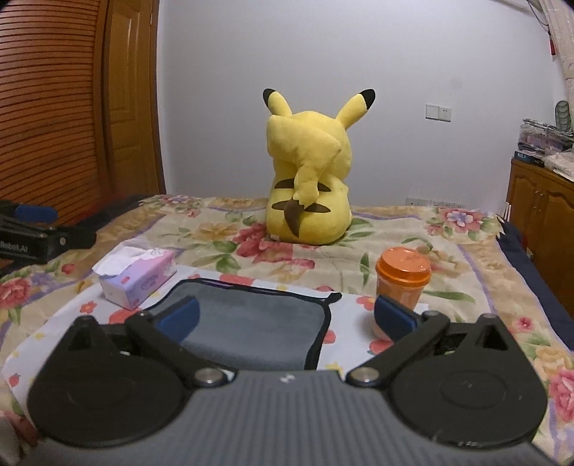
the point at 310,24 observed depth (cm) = 125.0
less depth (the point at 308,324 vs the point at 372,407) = point at 372,407
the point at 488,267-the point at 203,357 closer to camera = point at 203,357
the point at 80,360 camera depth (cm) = 4.8
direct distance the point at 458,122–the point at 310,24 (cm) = 109.3
